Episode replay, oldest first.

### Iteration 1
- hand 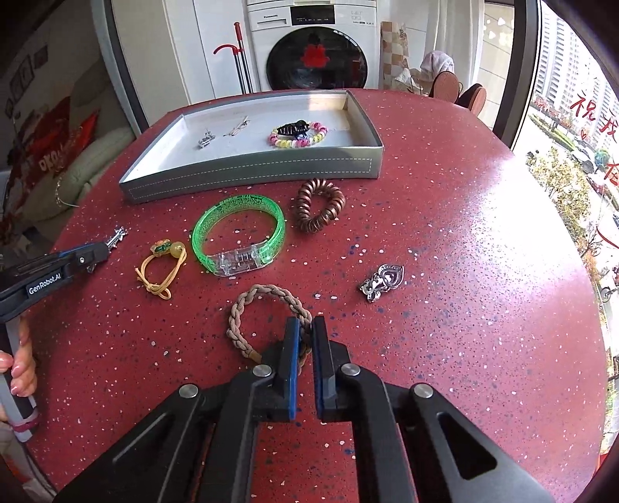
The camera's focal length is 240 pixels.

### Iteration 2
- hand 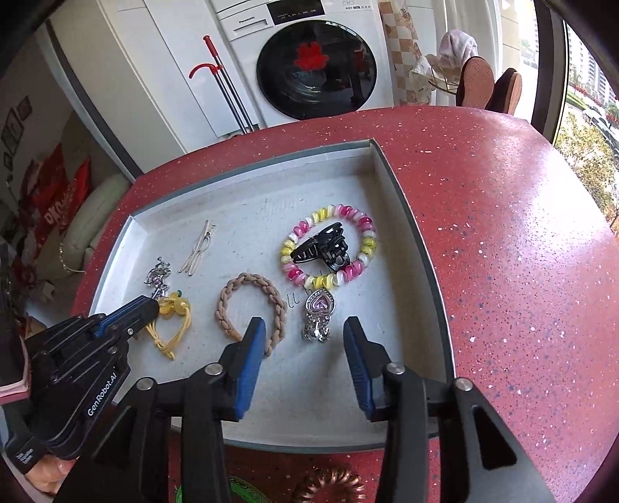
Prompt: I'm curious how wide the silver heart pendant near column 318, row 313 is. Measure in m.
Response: Around 0.016 metres across.

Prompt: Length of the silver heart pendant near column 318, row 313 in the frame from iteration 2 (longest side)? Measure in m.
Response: Looks like 0.031 metres.

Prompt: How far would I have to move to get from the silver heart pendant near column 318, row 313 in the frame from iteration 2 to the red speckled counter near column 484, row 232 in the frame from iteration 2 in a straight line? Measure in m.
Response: My estimate is 0.142 metres.

